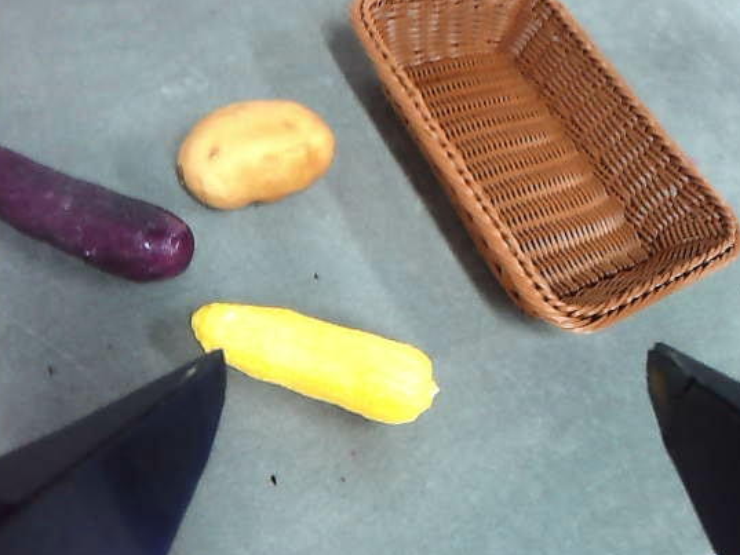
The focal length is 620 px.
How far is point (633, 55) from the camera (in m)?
0.634
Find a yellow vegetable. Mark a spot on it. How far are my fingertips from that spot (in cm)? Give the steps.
Where the fingertips would meet: at (438, 366), depth ≈ 13.3 cm
Yellow vegetable: at (320, 361), depth ≈ 32.2 cm
Forward = object depth - fingertip depth = 32.2 - 13.3 = 18.9 cm
Right of the fingertips ≈ -6.1 cm
Down from the fingertips ≈ 3.5 cm
Distance = √(forward² + right² + down²) = √(18.9² + (-6.1)² + 3.5²) = 20.2 cm
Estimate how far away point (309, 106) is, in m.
0.462
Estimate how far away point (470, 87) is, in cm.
51.5
